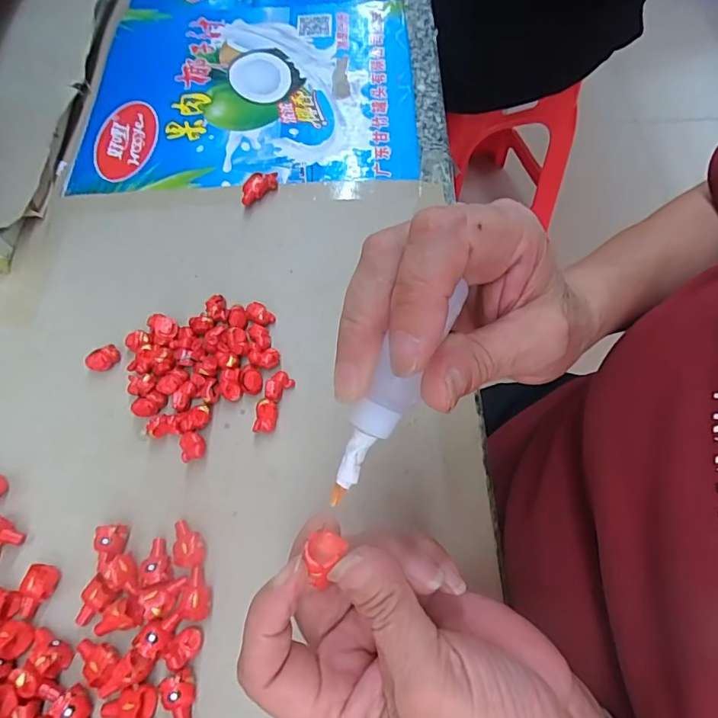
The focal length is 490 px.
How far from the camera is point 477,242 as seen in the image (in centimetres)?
15.2

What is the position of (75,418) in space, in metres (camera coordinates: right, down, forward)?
(-0.189, 0.039, 0.325)

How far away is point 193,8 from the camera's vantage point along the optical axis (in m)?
0.512

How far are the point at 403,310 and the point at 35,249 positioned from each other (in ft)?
1.198

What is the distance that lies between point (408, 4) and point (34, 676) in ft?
2.092

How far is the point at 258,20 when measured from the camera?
0.499m

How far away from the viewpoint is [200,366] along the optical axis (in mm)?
312

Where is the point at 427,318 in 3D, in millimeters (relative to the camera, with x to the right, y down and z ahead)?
(21, -12, 147)

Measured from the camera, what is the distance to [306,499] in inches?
11.77

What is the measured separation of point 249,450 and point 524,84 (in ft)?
2.548

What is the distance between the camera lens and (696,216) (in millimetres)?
304

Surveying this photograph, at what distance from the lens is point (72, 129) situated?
0.448 meters

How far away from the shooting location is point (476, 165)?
134.6cm

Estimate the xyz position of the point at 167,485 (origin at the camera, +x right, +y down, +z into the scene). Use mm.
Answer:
(-117, 77, 299)

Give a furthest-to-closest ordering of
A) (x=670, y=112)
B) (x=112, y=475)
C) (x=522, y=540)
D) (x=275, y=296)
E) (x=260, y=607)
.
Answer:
1. (x=670, y=112)
2. (x=275, y=296)
3. (x=112, y=475)
4. (x=522, y=540)
5. (x=260, y=607)

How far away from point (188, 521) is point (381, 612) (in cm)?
15.6

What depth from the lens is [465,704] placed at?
15.9 centimetres

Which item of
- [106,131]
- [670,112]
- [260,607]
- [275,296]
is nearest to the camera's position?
[260,607]

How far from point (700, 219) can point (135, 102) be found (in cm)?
46.8

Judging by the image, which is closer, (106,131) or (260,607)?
(260,607)

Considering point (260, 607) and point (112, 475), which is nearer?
point (260, 607)

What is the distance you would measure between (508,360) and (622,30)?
0.802 meters

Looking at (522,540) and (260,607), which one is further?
(522,540)
